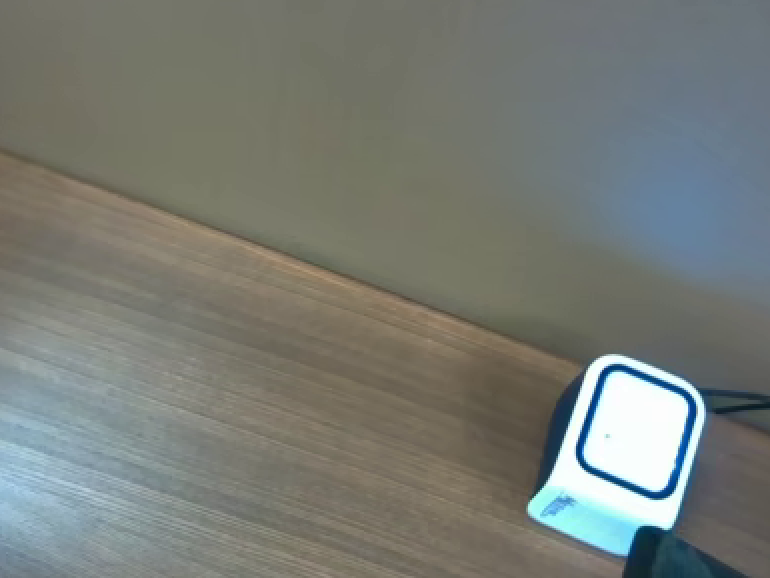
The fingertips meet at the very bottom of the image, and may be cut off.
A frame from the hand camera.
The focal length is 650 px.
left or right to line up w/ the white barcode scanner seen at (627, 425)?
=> The white barcode scanner seen at (627, 425)? right.
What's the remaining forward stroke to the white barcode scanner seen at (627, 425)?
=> 31.8 cm forward.
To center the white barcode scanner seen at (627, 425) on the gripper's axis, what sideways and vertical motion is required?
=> Move 23.4 cm right and 19.0 cm down.
